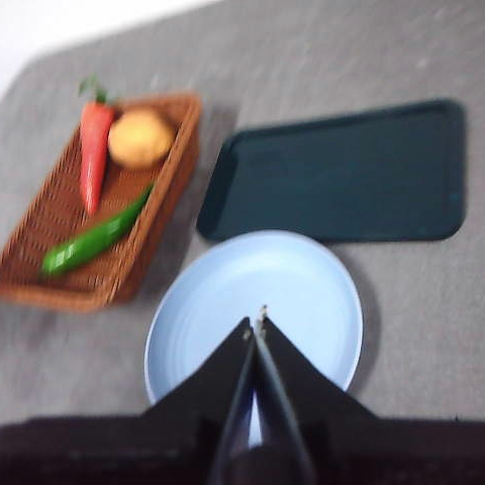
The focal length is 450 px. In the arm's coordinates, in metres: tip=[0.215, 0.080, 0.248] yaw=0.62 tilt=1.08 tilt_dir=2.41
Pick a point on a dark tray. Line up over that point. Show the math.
Dark tray: at (349, 173)
Going straight down, the gripper lands at: (381, 484)
Offset right in the picture ≈ 0.016 m (measured in the arm's xy plane; from this camera angle, the point appears left of the landing spot)
Offset up in the picture ≈ 0.274 m
Picture right, in the arm's axes = (cos(yaw), sin(yaw)) = (cos(0.62), sin(0.62)) = (0.814, 0.581)
Picture up, in the arm's axes = (-sin(yaw), cos(yaw)) = (-0.581, 0.814)
Move = offset right × picture right + offset up × picture up = 0.016 × (0.814, 0.581) + 0.274 × (-0.581, 0.814) = (-0.146, 0.232) m
New position = tip + move = (0.215, 0.080) + (-0.146, 0.232) = (0.069, 0.312) m
Distance to move = √((-0.146)² + 0.232²) = 0.274 m
Lined up already (within 0.02 m)? 0.274 ≥ 0.02, so no
